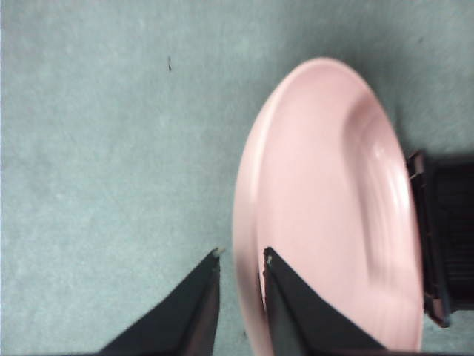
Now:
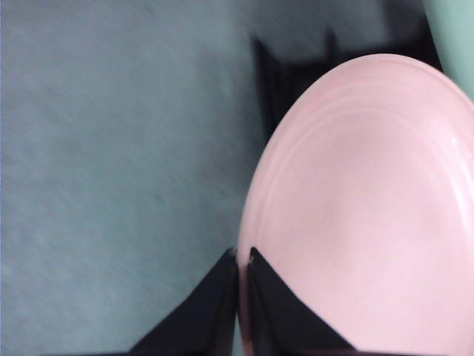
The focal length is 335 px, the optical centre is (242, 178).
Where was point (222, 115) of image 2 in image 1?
hidden
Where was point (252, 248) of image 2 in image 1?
on the gripper
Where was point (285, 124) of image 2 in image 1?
moved
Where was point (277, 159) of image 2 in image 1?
moved
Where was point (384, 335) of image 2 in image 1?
out of view
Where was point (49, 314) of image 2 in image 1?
out of view
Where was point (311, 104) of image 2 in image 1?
moved
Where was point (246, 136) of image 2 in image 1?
hidden
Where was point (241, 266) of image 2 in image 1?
on the gripper
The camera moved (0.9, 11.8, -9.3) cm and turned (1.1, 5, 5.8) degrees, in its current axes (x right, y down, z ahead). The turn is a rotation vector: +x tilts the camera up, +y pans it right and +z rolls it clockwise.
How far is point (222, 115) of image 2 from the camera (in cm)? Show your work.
In image 1: hidden, so can't triangulate
Estimated depth: about 38.8 cm
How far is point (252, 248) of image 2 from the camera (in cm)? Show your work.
In image 1: it moves with the camera, so can't triangulate
Estimated depth: about 12.0 cm
